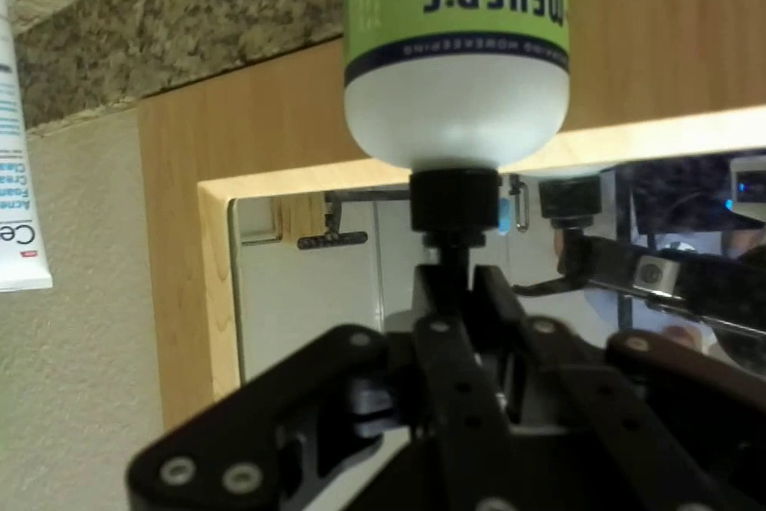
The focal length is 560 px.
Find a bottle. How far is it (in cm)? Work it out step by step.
Pixel: (456, 104)
Opposite edges: (344, 65), (569, 65)
Size in the image = 569 - 344 = 225 px
Real size ≈ 6.5 cm
Distance = focal length × real size / size in the image = 560 × 6.5 / 225 = 16.2 cm
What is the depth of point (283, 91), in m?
0.286
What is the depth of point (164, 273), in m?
0.350
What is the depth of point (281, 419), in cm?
9.5
